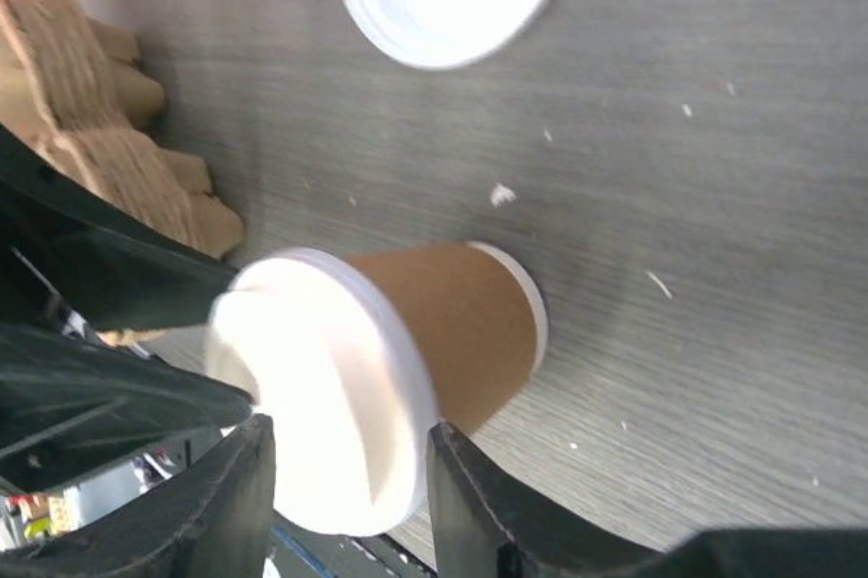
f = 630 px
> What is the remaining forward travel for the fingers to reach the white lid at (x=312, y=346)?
2.4 cm.
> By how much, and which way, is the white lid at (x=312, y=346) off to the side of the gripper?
Left 1.0 cm.
